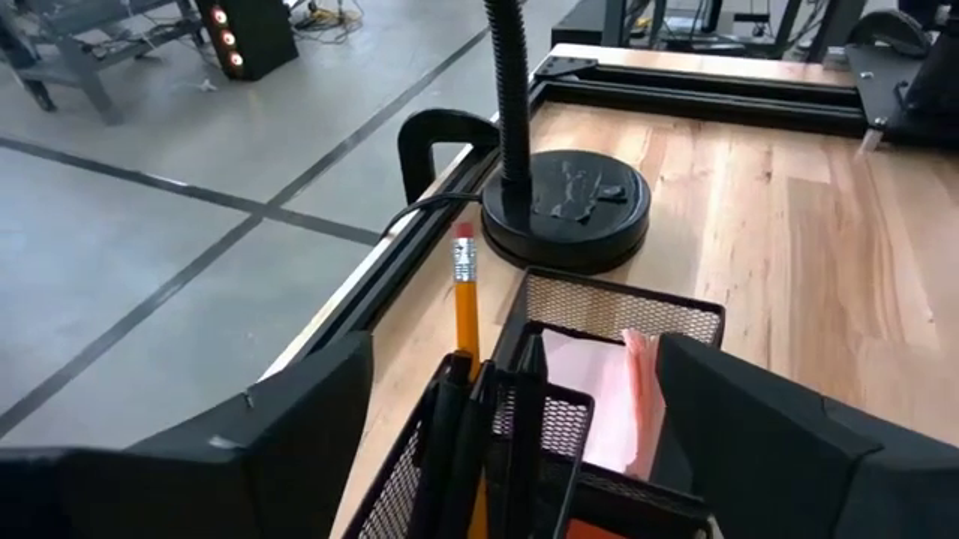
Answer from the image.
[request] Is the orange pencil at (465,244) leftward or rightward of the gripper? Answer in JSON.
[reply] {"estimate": "left"}
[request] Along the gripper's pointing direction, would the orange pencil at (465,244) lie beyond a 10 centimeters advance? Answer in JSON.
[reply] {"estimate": false}
